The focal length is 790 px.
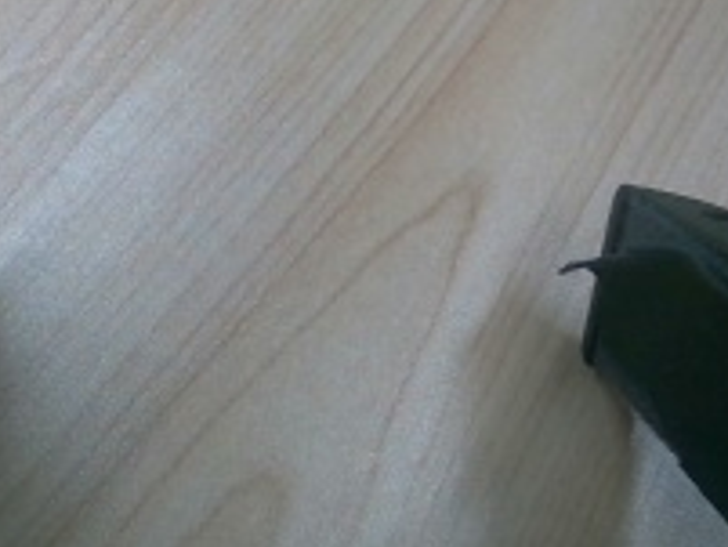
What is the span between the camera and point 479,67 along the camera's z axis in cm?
12.3

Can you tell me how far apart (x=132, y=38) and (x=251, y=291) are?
0.148ft

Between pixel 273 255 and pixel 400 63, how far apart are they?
0.038 m

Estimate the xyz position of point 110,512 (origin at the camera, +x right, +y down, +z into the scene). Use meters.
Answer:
(-0.030, 0.028, 0.089)

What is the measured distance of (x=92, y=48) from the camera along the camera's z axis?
11.3 cm

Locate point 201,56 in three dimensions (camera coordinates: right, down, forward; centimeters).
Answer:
(-2.5, -3.3, 11.6)

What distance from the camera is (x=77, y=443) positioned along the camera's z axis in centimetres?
9.1

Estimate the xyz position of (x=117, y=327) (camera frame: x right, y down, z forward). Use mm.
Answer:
(-32, 7, 98)

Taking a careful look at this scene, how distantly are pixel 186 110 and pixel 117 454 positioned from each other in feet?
0.164

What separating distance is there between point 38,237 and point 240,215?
0.091ft

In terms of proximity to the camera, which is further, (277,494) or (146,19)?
(146,19)

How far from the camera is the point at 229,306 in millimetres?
102

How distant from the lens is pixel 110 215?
103 millimetres

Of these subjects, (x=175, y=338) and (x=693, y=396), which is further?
(x=175, y=338)

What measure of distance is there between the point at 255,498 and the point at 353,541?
0.040 ft

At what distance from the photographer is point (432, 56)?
123 mm

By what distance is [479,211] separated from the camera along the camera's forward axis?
4.47 inches

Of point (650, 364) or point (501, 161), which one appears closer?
point (650, 364)

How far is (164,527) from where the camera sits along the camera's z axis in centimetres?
9.0

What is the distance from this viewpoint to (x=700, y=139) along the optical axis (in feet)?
0.409

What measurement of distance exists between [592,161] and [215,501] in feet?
0.233
